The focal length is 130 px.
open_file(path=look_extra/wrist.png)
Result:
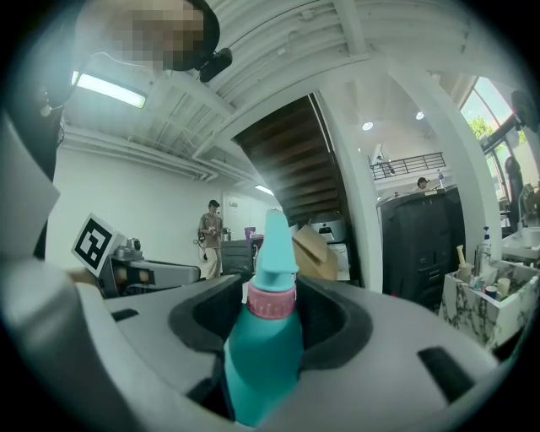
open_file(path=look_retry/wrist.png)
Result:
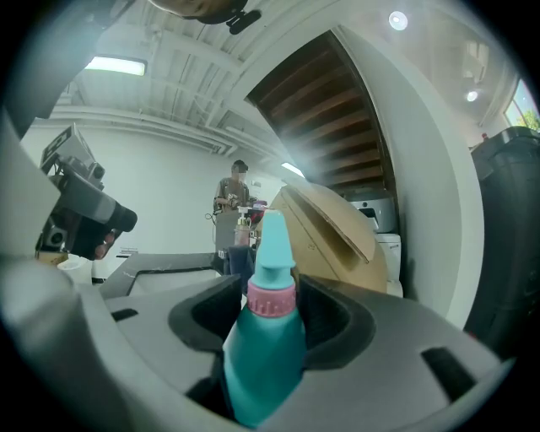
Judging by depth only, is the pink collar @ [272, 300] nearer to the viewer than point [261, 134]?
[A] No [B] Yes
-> B
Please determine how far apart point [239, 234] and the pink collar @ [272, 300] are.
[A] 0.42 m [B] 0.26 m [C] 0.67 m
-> A
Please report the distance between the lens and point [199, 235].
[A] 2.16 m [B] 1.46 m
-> A
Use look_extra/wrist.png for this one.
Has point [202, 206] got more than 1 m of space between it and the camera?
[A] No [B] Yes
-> B
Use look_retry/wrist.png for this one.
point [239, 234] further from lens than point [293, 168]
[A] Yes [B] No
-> B
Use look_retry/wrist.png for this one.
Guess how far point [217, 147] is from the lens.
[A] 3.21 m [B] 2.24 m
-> B
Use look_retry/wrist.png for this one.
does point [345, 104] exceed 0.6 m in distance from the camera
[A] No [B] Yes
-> B
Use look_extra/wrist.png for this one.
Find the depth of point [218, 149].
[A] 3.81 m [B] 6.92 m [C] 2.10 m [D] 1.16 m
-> C
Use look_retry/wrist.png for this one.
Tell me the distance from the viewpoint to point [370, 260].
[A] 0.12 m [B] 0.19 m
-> B
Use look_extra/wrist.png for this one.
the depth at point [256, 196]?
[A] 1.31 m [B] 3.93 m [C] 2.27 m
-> B
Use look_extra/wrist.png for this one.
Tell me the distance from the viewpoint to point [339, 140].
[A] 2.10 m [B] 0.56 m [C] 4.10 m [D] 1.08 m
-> D
